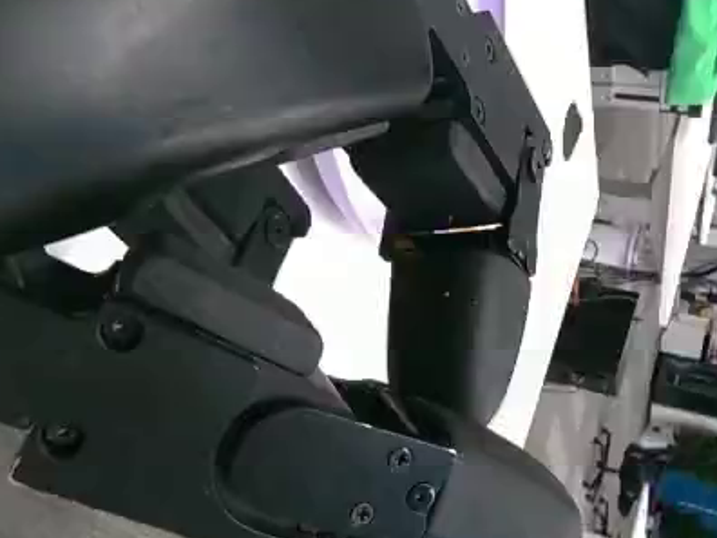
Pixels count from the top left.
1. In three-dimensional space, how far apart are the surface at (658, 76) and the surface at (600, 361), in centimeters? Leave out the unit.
184.1
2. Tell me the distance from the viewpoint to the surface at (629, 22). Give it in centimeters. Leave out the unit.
95.5
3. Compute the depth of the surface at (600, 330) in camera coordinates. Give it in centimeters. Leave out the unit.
267.7
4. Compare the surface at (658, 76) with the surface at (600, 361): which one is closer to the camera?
surface at (658, 76)
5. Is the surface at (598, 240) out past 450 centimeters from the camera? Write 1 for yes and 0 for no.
0
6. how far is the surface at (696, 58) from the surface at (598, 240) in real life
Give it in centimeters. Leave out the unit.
171.1
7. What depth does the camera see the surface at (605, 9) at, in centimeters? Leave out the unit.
95.6
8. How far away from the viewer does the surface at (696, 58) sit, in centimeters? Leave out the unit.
93.8
